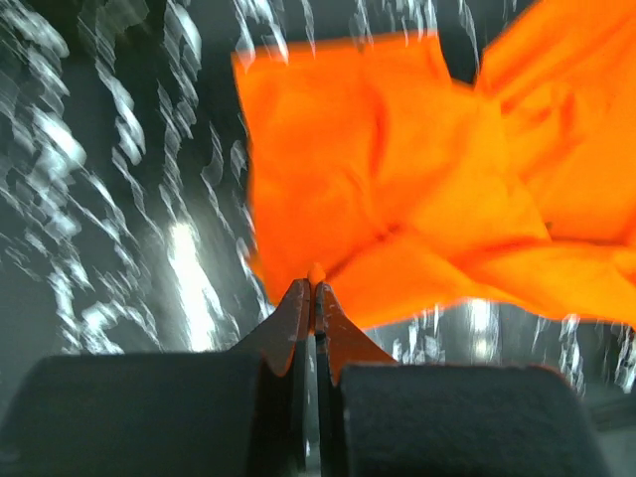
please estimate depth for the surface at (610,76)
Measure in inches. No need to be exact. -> 13
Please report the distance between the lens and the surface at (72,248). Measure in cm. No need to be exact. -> 30
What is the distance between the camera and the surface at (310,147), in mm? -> 301
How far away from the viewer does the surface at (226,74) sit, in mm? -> 298
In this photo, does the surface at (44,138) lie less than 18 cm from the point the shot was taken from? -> Nope.
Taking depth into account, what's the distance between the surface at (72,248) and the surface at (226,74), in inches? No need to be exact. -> 7
